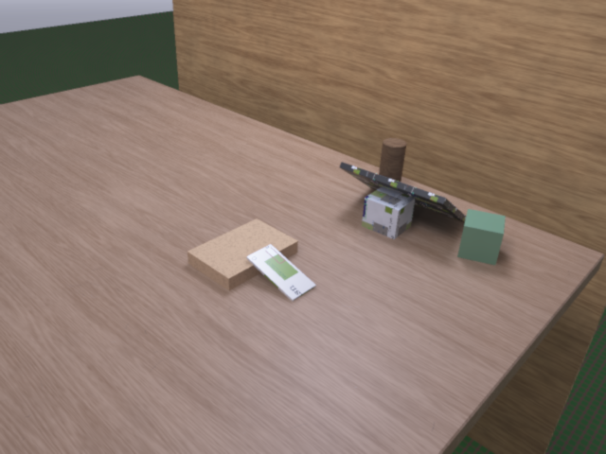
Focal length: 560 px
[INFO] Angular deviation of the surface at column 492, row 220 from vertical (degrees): 90°
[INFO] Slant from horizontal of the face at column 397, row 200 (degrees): 0°
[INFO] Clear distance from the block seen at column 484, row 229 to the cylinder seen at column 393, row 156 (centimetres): 17 centimeters
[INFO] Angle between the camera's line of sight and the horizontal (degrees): 31°
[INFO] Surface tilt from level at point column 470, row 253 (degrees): 90°
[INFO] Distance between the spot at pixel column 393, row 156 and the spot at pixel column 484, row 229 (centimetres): 23 centimeters
